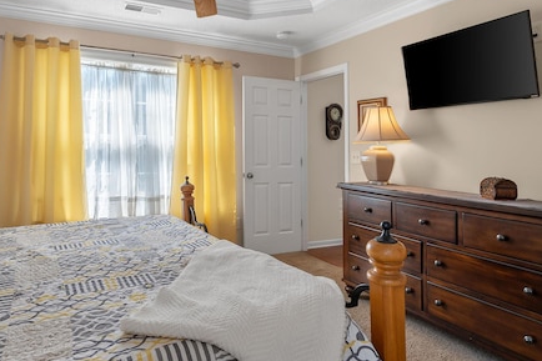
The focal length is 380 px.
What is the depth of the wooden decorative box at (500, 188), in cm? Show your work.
Edge pixels: (479, 188), (517, 188)
True span ≈ 23.0 cm
Span in the image = 517 − 479 = 38 px
Depth = focal length × true span / span in the image = 380 × 23.0 / 38 = 230.0 cm
